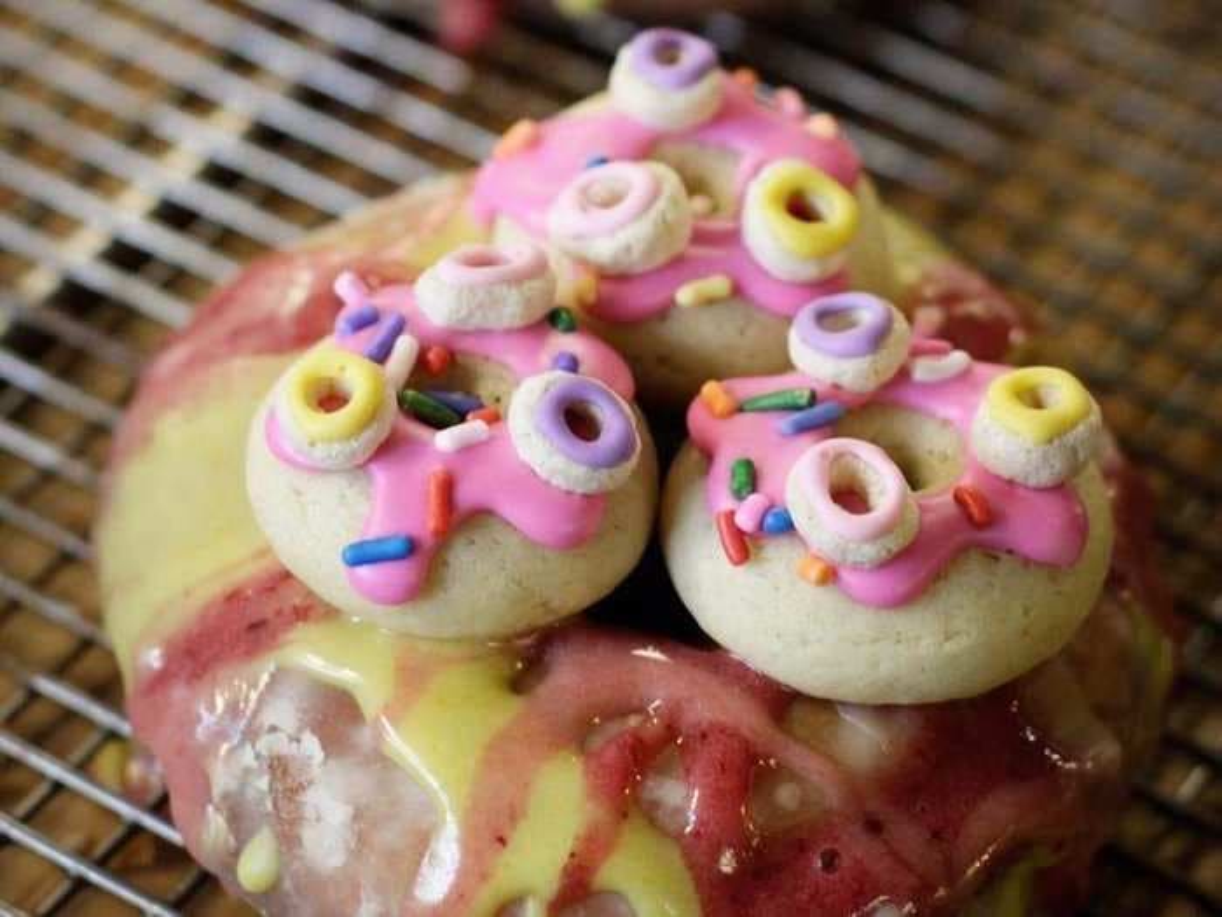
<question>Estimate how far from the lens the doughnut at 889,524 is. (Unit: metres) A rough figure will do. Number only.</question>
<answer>0.22</answer>
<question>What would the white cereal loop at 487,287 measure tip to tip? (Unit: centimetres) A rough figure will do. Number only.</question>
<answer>1</answer>
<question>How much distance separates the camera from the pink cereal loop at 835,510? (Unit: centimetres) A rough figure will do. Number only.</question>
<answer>22</answer>
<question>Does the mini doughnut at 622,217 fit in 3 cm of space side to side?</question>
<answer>yes</answer>
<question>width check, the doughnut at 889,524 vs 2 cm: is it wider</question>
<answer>yes</answer>
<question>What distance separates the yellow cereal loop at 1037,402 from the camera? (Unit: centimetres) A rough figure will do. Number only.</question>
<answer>23</answer>
